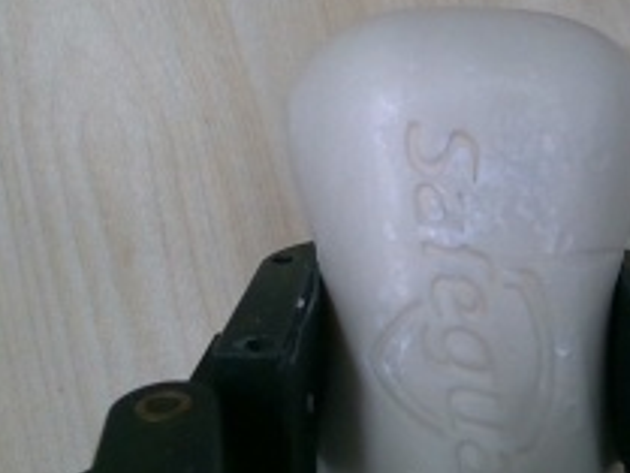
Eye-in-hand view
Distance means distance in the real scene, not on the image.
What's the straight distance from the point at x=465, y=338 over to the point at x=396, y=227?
That's roughly 15 millimeters.

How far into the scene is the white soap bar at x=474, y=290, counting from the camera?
The depth is 73 millimeters.

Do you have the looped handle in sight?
No

